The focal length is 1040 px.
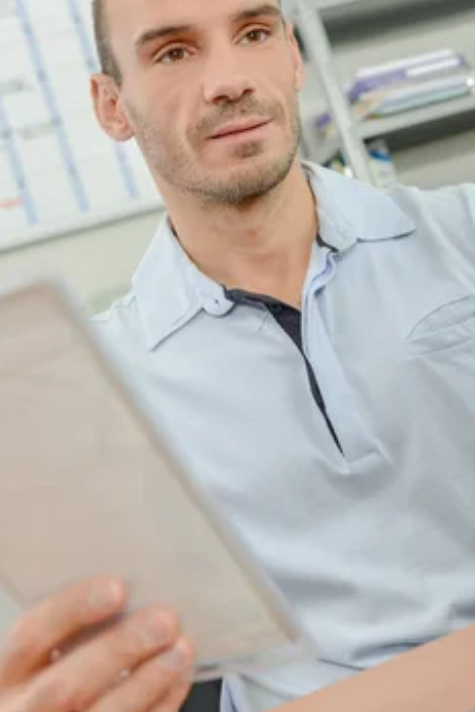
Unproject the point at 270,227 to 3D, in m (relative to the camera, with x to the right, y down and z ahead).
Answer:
(0.04, -0.16, 1.26)

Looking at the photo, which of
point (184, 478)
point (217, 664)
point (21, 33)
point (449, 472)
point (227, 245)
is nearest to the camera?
point (184, 478)

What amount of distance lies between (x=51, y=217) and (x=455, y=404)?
1.30 m

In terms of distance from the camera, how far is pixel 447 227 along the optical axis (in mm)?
1235

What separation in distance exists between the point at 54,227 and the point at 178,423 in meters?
1.17

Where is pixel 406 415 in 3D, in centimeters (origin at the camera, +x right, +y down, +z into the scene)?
(18, 6, 110)

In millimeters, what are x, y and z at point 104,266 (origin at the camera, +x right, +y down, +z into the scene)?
(-284, -193, 2233)

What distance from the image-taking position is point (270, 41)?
132 centimetres

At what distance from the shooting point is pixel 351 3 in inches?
82.4

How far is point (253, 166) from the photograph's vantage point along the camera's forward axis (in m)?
1.24

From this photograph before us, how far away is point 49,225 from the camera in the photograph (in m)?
2.20

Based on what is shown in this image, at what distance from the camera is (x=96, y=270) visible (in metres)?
2.23

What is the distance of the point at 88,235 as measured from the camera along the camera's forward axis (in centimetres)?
223

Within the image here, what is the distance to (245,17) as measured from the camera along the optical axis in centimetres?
131

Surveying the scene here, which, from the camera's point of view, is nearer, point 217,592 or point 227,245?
point 217,592

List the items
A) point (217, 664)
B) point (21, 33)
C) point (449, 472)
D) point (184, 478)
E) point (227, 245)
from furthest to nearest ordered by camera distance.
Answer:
point (21, 33) → point (227, 245) → point (449, 472) → point (217, 664) → point (184, 478)

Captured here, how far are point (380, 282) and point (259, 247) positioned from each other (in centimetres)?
17

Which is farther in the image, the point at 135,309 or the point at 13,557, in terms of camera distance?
the point at 135,309

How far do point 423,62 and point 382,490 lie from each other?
51.8 inches

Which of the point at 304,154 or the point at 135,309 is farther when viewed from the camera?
the point at 304,154

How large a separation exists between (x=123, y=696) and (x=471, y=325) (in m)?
0.67

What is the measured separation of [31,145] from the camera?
2219mm

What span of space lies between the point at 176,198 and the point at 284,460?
43cm
